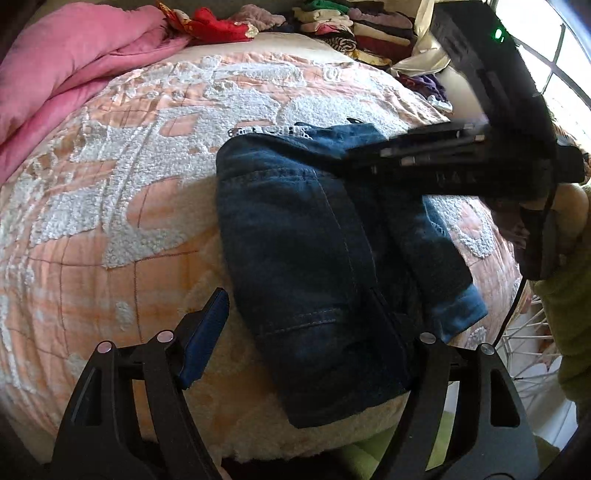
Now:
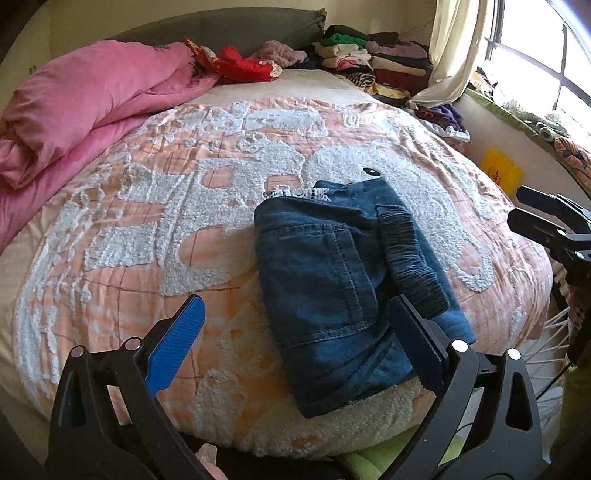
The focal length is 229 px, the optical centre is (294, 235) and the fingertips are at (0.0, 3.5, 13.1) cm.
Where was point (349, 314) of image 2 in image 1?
[343, 289]
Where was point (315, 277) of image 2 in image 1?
[295, 235]
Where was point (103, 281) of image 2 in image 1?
[46, 257]
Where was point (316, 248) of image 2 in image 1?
[295, 196]
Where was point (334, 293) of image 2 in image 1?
[322, 258]
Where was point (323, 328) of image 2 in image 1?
[311, 308]
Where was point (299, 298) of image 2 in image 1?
[276, 265]
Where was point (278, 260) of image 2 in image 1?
[245, 212]
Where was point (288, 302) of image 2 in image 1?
[262, 270]
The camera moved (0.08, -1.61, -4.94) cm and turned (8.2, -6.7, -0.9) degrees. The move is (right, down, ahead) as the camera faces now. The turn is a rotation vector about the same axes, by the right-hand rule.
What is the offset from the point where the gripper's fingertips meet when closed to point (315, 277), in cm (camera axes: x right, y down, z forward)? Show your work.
In image 1: (295, 235)
Lens distortion: small
Without the rotation = (295, 235) rotated by (-8.2, 6.7, 0.9) degrees = (322, 268)
Disparity in y = 268 - 277 = -9 px, too small to triangulate
Depth by eye ~ 16.7 cm
Right of the camera = (x - centre x) * depth / focal length = (315 - 294) * 16.7 / 229 = 1.5 cm
Down from the camera = (y - centre y) * depth / focal length = (277 - 235) * 16.7 / 229 = 3.1 cm
From the fingertips = (right, down, depth) - fingertips = (1.5, 3.1, 16.7) - (0.0, 3.5, 13.1) = (1.5, -0.4, 3.6) cm
Between the fingers? no
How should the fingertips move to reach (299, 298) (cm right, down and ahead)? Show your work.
In image 1: (276, 265)
Lens distortion: small
Without the rotation = (276, 265) rotated by (-8.2, 6.7, 0.9) degrees = (302, 299)
Disparity in x = 302 - 299 = 3 px, too small to triangulate
Depth by eye ~ 16.0 cm
Right of the camera = (x - centre x) * depth / focal length = (299 - 294) * 16.0 / 229 = 0.3 cm
Down from the camera = (y - centre y) * depth / focal length = (298 - 235) * 16.0 / 229 = 4.4 cm
From the fingertips = (right, down, depth) - fingertips = (0.3, 4.4, 16.0) - (0.0, 3.5, 13.1) = (0.3, 0.9, 2.9) cm
Between the fingers? no
